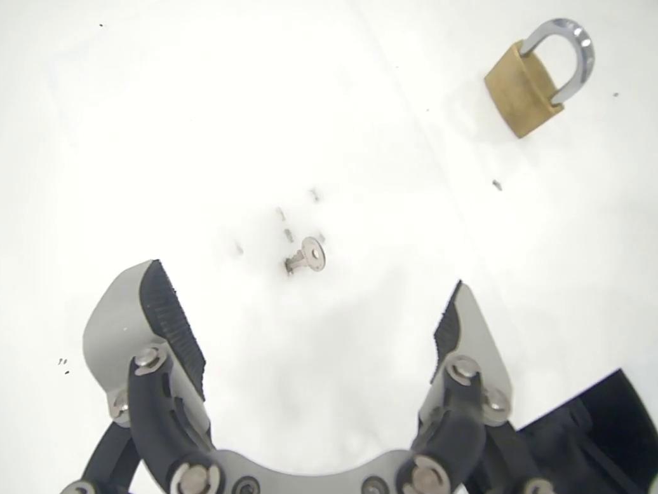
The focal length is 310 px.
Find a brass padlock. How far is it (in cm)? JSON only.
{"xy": [522, 89], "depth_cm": 16.2}
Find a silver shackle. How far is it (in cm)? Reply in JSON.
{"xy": [567, 28], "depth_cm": 12.5}
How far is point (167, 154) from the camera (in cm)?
19.4
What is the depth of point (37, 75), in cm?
19.2
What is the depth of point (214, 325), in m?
0.19
